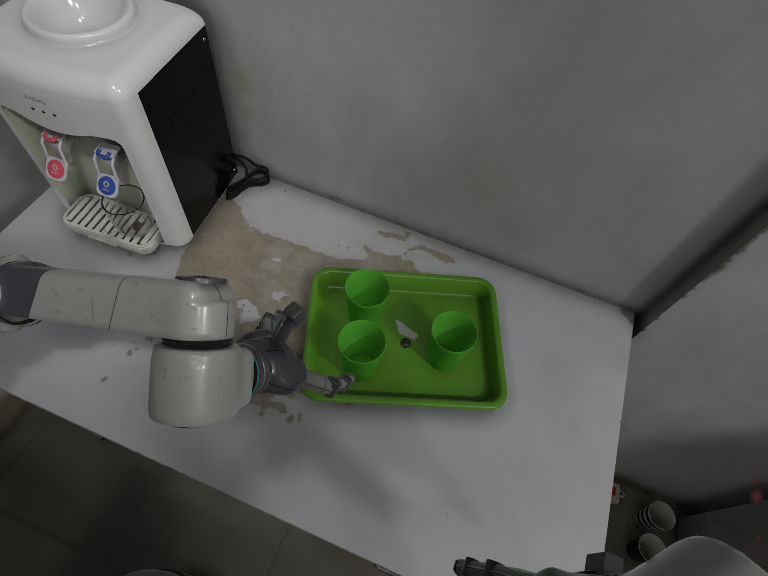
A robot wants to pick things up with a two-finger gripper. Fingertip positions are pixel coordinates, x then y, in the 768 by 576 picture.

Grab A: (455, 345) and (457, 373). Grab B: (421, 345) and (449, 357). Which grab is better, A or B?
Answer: A

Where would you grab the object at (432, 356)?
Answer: [[421, 340], [468, 366]]

